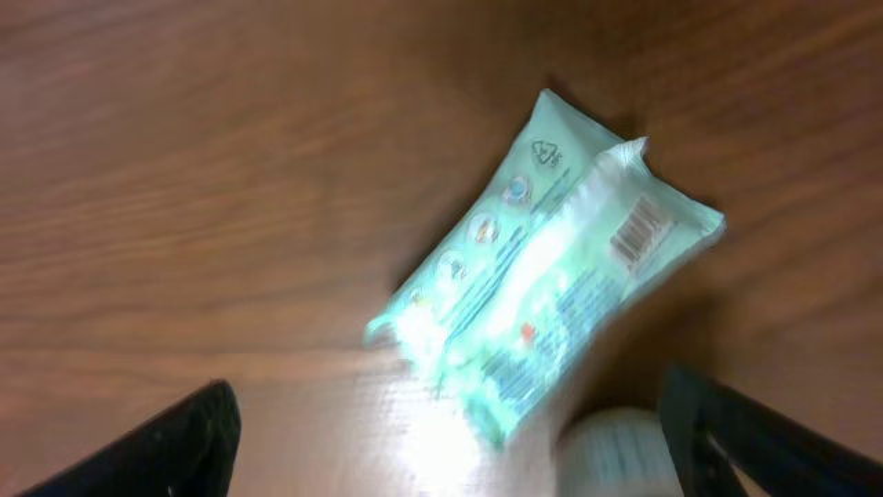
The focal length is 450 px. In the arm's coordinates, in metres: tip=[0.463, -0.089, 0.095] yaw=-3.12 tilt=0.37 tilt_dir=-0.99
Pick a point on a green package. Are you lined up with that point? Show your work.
Green package: pixel (577, 229)
Spot straight below the gripper: (480, 311)
Error right in the picture ≈ 0.035 m
Error up in the picture ≈ 0.033 m
Picture right, in the arm's axes = (cos(yaw), sin(yaw)) = (cos(-3.12), sin(-3.12)) = (-1.000, -0.022)
Picture up, in the arm's axes = (-sin(yaw), cos(yaw)) = (0.022, -1.000)
Move = error right · picture right + error up · picture up = 0.035 · (-1.000, -0.022) + 0.033 · (0.022, -1.000) = (-0.034, -0.034) m
New position = tip + move = (0.463, -0.089) + (-0.034, -0.034) = (0.429, -0.123) m
Distance to move = √((-0.034)² + (-0.034)²) = 0.048 m
Lined up (within 0.02 m)? 0.048 ≥ 0.02, so no
